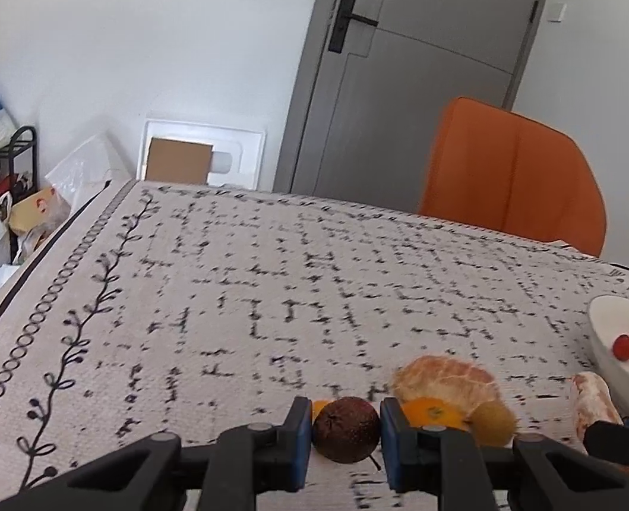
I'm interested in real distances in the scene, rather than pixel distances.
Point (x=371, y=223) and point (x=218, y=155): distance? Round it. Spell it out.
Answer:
one hundred twenty-six centimetres
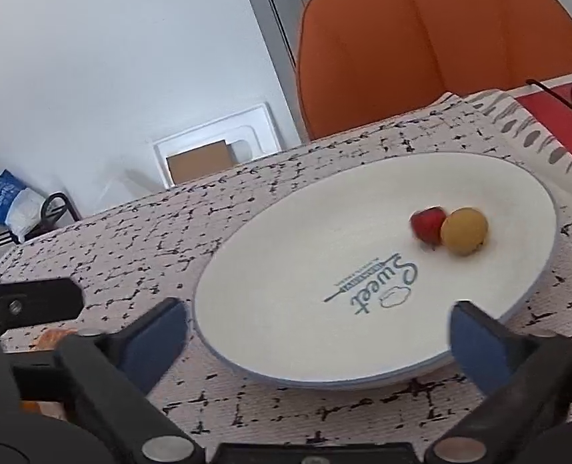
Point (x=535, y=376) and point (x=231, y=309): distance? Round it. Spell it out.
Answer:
twenty-two centimetres
